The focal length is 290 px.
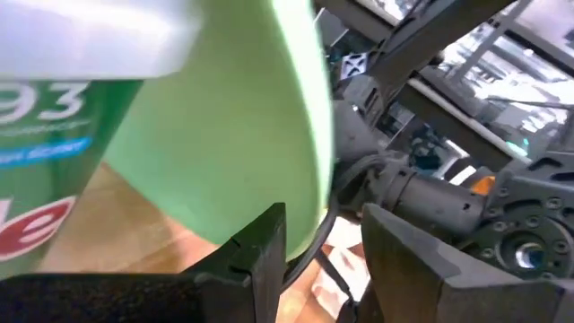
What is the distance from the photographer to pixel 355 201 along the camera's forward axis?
207 mm

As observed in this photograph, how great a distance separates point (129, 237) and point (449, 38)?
336mm

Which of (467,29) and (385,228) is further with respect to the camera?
(467,29)

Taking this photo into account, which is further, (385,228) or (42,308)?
(385,228)

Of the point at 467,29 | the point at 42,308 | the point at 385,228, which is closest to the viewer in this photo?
the point at 42,308

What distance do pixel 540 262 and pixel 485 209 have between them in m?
0.038

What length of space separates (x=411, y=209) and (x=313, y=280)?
14.9 cm

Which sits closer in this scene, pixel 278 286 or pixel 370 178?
pixel 278 286

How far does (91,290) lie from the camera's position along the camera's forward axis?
0.114 ft

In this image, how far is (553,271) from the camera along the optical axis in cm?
13.1

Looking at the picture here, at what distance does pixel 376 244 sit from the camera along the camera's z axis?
8.5cm

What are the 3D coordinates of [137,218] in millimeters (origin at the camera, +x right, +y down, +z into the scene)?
(-127, 45, 242)

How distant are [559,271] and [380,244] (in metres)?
0.109

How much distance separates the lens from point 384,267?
8.0 centimetres

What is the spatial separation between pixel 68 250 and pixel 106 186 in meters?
0.069

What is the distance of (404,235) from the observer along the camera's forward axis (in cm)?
7.4

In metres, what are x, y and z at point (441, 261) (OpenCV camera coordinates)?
(0.032, 0.020, 0.061)

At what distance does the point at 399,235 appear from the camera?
0.243ft

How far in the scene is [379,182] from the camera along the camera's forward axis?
0.665 feet

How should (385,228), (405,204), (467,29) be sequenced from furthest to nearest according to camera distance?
1. (467,29)
2. (405,204)
3. (385,228)

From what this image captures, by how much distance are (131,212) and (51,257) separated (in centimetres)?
6.6

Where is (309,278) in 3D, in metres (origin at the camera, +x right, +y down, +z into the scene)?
(0.021, 0.117, 0.298)

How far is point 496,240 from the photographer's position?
15.5cm
